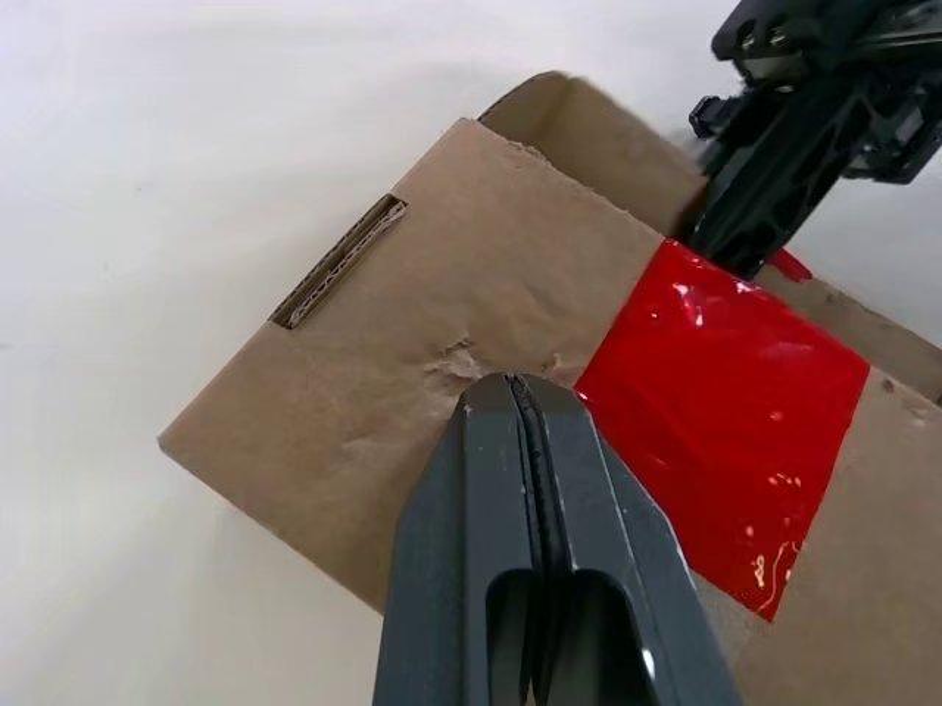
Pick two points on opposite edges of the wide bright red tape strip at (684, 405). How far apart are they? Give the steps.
True span ≈ 4.7 cm
Endpoints: (597, 353), (823, 490)
Apparent span = sqrt((823 - 597)^2 + (490 - 353)^2) = 264 px
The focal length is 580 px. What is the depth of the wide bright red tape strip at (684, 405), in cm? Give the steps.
Depth = focal length * true span / apparent span = 580 * 4.7 / 264 = 10.3 cm
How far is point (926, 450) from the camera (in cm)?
10.7
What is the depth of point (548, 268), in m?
0.12
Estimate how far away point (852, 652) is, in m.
0.09
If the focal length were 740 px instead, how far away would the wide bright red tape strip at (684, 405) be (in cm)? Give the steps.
Depth = focal length * true span / apparent span = 740 * 4.7 / 264 = 13.2 cm
